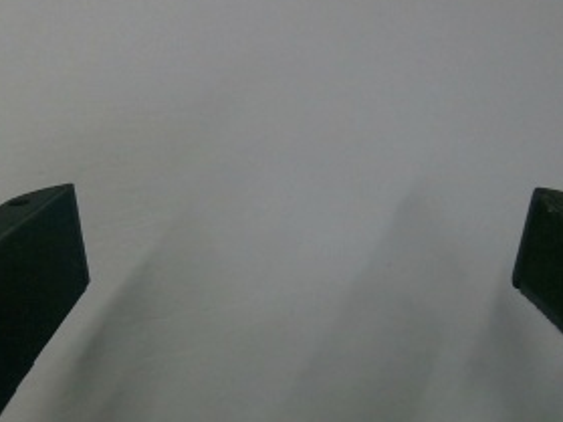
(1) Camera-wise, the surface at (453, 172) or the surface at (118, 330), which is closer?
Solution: surface at (118, 330)
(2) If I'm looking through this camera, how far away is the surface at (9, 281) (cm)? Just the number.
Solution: 6.8
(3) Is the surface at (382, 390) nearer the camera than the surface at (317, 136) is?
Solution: yes
